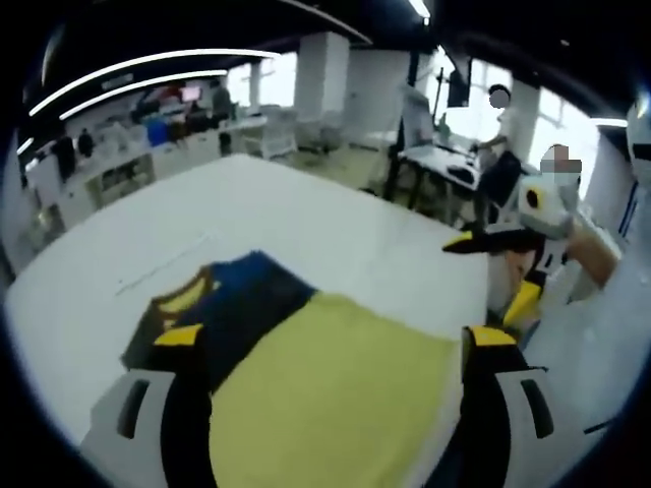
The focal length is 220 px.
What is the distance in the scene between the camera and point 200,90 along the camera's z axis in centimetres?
331.6

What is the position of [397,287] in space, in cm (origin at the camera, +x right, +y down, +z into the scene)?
(11.6, 8.9, 37.8)

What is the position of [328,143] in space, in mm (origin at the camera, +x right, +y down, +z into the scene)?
(-90, -1526, 3267)

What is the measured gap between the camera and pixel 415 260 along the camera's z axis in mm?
444

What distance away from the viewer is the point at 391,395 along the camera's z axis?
21.5cm

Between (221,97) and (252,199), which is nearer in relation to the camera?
(252,199)

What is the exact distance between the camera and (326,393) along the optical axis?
0.215m

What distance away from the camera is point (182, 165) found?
1.727 meters

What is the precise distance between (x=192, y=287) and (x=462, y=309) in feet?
1.609

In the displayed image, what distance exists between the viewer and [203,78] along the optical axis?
4.073 meters

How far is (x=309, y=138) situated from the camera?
326.2cm

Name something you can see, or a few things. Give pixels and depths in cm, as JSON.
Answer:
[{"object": "folded garment", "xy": [239, 300], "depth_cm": 31.2}, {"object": "white table", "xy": [306, 208], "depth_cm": 58.2}, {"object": "yellow rectangular sheet", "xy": [337, 401], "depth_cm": 20.8}]

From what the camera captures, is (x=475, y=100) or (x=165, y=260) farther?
(x=475, y=100)

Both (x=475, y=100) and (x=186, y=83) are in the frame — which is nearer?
(x=475, y=100)

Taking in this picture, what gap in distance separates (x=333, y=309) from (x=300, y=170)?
118.77 inches

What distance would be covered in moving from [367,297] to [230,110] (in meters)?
3.802

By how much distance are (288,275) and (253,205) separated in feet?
0.970

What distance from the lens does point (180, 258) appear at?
370 mm
